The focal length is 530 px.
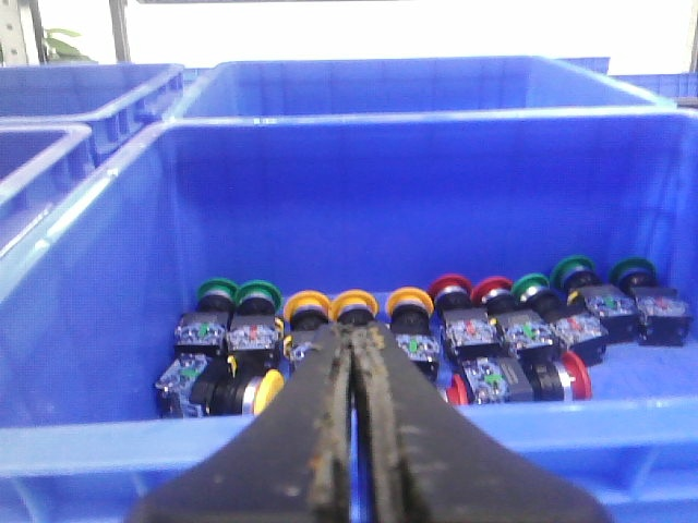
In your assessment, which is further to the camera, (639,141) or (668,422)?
(639,141)

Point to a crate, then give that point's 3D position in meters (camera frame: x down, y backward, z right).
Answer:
(86, 272), at (0.018, -0.264, -0.129)

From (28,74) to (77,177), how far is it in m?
0.391

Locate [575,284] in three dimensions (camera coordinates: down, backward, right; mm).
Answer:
(40, -445, 186)

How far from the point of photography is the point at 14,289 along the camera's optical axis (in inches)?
8.15

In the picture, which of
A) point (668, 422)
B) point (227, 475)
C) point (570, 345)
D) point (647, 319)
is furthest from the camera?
point (647, 319)

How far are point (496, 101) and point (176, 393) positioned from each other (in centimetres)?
58.3

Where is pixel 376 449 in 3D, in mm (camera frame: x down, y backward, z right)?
(32, -80, 4)

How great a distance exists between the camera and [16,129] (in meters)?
0.401

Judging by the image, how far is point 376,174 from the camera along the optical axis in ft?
1.403

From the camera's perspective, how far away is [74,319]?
0.821 ft

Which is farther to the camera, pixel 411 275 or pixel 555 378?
pixel 411 275

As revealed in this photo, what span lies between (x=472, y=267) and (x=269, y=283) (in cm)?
17.8

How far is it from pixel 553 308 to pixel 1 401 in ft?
1.167

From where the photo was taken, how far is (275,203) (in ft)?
1.419

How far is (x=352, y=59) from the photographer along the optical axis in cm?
70.6

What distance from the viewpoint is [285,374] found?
15.21 inches

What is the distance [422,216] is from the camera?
17.55 inches
